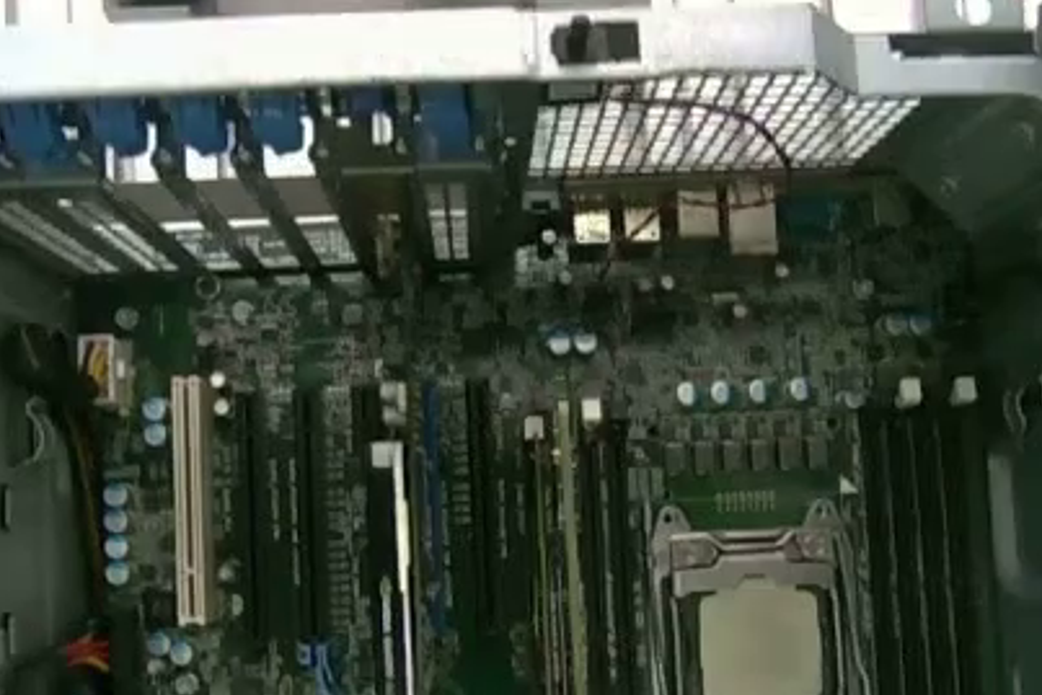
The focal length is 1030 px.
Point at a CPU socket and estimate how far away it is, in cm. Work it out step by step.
Position in the image: (761, 665)
Edges: (654, 652), (860, 638)
Size in pixels = √((860 - 654)² + (652 - 638)²) = 206 px
True size ≈ 7.5 cm
Distance = focal length · true size / size in pixels = 1030 · 7.5 / 206 = 37.5 cm
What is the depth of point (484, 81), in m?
0.229
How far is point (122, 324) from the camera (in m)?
0.369
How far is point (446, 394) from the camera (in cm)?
37.4
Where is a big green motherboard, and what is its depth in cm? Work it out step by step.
Position in the image: (813, 569)
Edges: (139, 628), (978, 566)
Size in pixels = √((978 - 139)² + (628 - 566)²) = 841 px
True size ≈ 30.3 cm
Distance = focal length · true size / size in pixels = 1030 · 30.3 / 841 = 37.1 cm
